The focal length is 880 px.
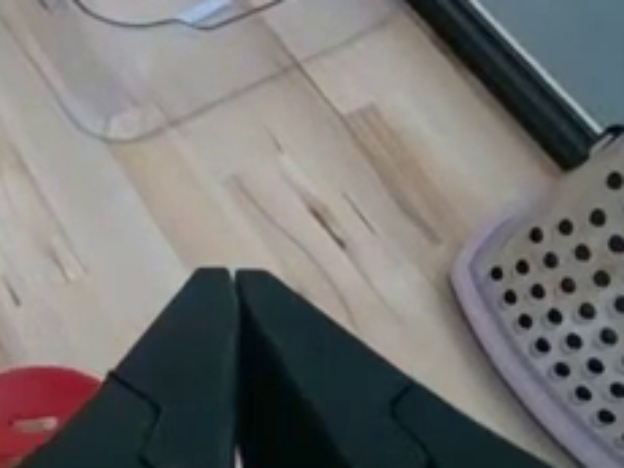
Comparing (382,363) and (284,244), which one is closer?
(382,363)

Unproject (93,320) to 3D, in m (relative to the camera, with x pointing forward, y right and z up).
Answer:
(0.413, -0.105, -0.041)

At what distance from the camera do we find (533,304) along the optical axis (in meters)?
0.418

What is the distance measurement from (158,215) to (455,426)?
0.392 metres

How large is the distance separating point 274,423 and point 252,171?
0.402m

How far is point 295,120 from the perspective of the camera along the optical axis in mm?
503

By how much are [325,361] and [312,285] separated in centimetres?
37.7

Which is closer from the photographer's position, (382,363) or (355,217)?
(382,363)

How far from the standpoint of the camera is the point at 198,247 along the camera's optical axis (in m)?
0.448

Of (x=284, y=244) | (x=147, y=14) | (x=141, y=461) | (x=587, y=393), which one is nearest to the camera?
(x=141, y=461)

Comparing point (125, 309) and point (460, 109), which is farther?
point (460, 109)

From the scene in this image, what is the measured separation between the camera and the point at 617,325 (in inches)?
15.20

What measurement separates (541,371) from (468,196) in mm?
117

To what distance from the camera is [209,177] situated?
0.469 meters

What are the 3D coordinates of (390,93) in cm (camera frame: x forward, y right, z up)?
(53.1, 4.5, 8.4)

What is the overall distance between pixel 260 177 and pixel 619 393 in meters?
0.197

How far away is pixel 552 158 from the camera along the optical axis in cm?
53.5

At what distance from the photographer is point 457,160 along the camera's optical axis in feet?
1.700

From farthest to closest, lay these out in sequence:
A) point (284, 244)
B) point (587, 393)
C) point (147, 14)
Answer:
point (147, 14) > point (284, 244) > point (587, 393)

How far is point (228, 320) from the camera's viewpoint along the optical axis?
8.6 cm

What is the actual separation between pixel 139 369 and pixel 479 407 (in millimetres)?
389

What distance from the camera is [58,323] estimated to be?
40.8 cm

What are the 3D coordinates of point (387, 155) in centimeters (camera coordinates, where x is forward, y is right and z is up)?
(50.8, 4.1, 4.5)
